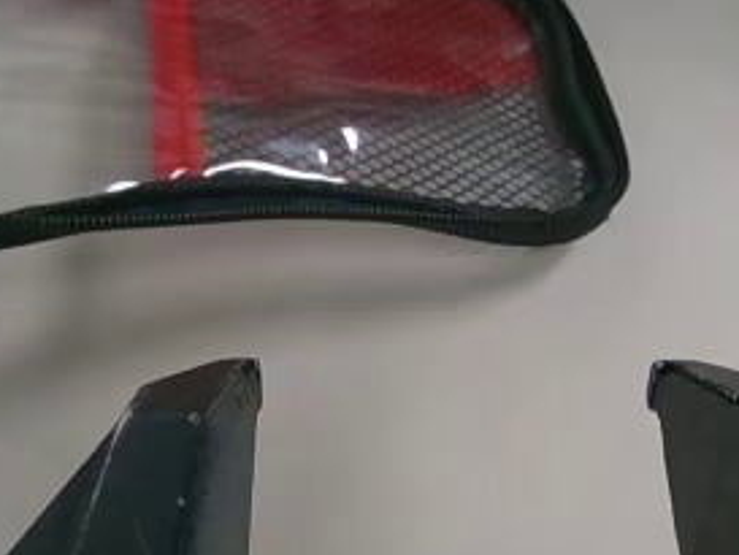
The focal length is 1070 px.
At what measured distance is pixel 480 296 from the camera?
0.781ft

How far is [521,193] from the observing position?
0.24 m

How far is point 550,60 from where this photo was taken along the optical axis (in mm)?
264

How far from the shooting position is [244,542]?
0.09 metres

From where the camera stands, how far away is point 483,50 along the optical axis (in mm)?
268

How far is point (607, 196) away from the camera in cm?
23.7

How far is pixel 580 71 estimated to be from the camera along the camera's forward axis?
0.26m

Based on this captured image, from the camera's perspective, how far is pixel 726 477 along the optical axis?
3.27 inches

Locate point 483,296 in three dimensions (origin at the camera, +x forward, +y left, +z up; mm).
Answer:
(238, -25, -4)

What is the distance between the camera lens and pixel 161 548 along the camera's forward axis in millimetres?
65
